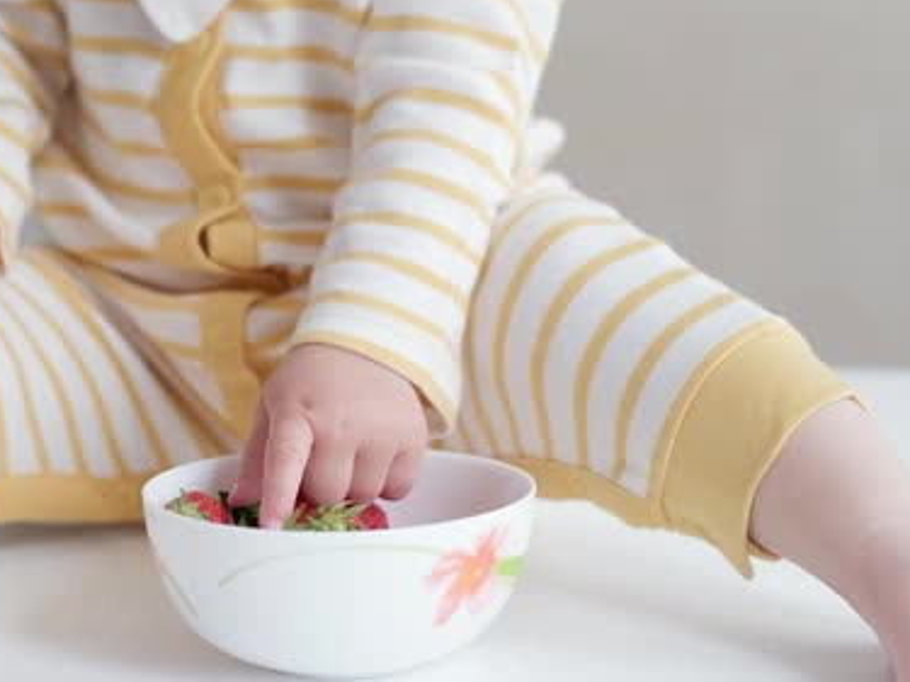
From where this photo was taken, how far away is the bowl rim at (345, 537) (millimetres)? 834 millimetres
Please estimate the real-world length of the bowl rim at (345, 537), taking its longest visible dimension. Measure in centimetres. 11.5 centimetres
